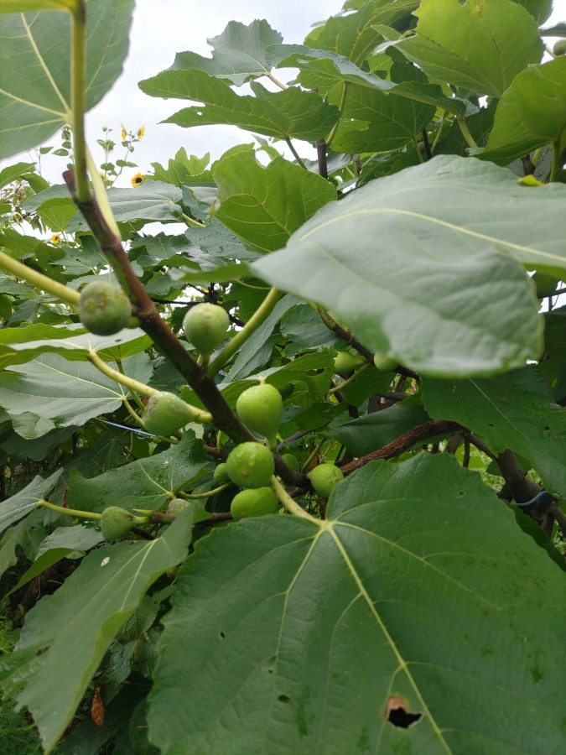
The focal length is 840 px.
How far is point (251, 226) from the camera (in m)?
0.648
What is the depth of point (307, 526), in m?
0.545
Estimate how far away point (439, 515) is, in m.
0.520
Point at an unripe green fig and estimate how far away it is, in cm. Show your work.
Location: (261, 409)
Endpoints: (254, 385), (271, 444)
Apparent size = √((271 − 254)² + (444 − 385)²) = 61 px
Actual size ≈ 4.2 cm
Distance = focal length × actual size ÷ apparent size = 840 × 4.2 ÷ 61 = 57.8 cm
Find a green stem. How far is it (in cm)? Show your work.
Location: (246, 331)
Endpoints: (208, 376), (280, 291)
Apparent size = √((280 − 208)² + (376 − 291)²) = 111 px
Actual size ≈ 6.7 cm
Distance = focal length × actual size ÷ apparent size = 840 × 6.7 ÷ 111 = 50.7 cm
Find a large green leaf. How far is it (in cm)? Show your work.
Location: (244, 107)
Endpoints: (140, 85), (334, 122)
Apparent size = √((334 − 140)² + (122 − 85)²) = 197 px
Actual size ≈ 18.5 cm
Distance = focal length × actual size ÷ apparent size = 840 × 18.5 ÷ 197 = 78.9 cm
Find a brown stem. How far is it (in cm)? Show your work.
Location: (404, 443)
Endpoints: (342, 471), (456, 422)
Apparent size = √((456 − 342)² + (471 − 422)²) = 124 px
Actual size ≈ 10.6 cm
Distance = focal length × actual size ÷ apparent size = 840 × 10.6 ÷ 124 = 71.8 cm
